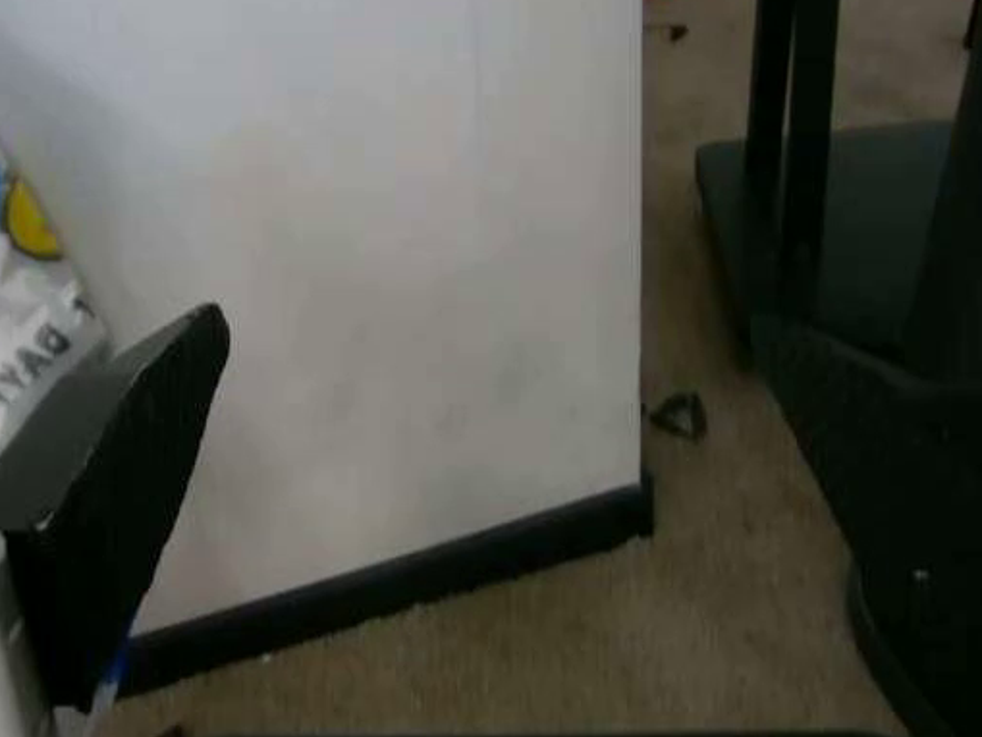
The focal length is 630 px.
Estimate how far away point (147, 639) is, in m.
0.574
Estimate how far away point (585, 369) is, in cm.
51.4
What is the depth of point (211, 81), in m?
0.406
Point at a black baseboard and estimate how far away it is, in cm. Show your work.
Position in the image: (587, 527)
Edges: (125, 673), (653, 501)
Size in the image = √((653 - 125)² + (673 - 501)²) = 555 px
Real size ≈ 51.4 cm
Distance = focal length · real size / size in the image = 630 · 51.4 / 555 = 58.3 cm
